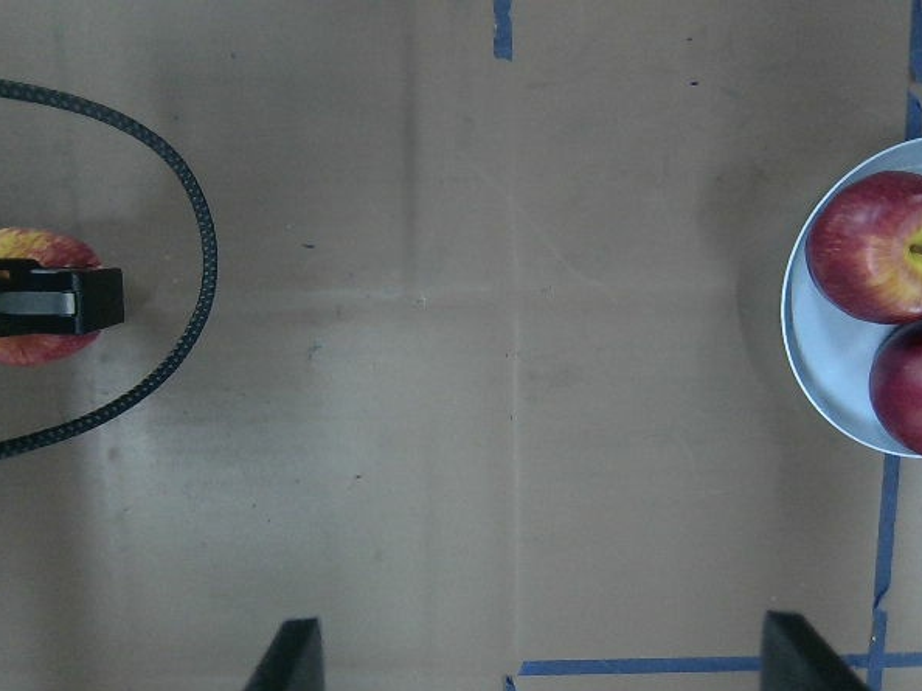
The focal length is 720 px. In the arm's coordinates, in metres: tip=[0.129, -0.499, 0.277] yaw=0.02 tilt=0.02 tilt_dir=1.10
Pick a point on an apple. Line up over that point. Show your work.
Apple: pixel (893, 241)
Spot straight below the gripper: (503, 431)
Error right in the picture ~ 0.191 m
Error up in the picture ~ 0.102 m
Picture right, in the arm's axes = (cos(yaw), sin(yaw)) = (cos(0.02), sin(0.02)) = (1.000, 0.020)
Picture up, in the arm's axes = (-sin(yaw), cos(yaw)) = (-0.020, 1.000)
Move = error right * picture right + error up * picture up = 0.191 * (1.000, 0.020) + 0.102 * (-0.020, 1.000) = (0.189, 0.106) m
Target = tip + move = (0.129, -0.499) + (0.189, 0.106) = (0.318, -0.393) m
Length of the move = sqrt(0.189**2 + 0.106**2) = 0.217 m
Lined up before the move (within 0.02 m)? 0.217 >= 0.02, so no
